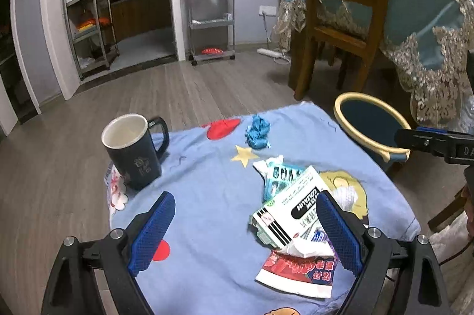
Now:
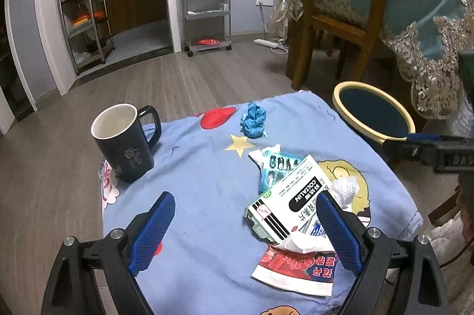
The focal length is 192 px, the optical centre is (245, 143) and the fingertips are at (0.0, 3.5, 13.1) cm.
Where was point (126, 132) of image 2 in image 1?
[137, 142]
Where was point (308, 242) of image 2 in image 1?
[309, 247]
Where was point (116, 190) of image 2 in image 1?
[125, 196]
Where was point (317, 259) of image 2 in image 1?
[317, 263]
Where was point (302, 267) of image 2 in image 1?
[303, 271]
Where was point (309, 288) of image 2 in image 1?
[310, 291]
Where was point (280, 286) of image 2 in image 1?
[282, 289]
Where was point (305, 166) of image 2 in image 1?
[307, 176]
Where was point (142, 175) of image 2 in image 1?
[150, 183]
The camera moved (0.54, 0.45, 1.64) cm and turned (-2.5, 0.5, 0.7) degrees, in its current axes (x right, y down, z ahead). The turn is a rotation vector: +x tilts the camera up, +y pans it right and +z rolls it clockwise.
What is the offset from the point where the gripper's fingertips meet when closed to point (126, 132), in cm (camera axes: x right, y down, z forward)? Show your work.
Same point in image 1: (137, 142)
Lens distortion: too large to triangulate
Depth by eye ≈ 22.7 cm
Right of the camera ≈ -16.3 cm
Down from the camera ≈ -1.6 cm
Offset = (right, down, depth) − fingertips = (-16.3, -1.6, 22.7) − (0.0, 3.5, 13.1) = (-16.3, -5.1, 9.6) cm
Between the fingers? no
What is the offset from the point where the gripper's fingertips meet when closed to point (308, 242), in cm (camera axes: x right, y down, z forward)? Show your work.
Same point in image 1: (309, 247)
Lens distortion: too large to triangulate
Depth by eye ≈ 18.5 cm
Right of the camera ≈ 7.0 cm
Down from the camera ≈ 10.9 cm
Offset = (right, down, depth) − fingertips = (7.0, 10.9, 18.5) − (0.0, 3.5, 13.1) = (7.0, 7.4, 5.4) cm
Between the fingers? no
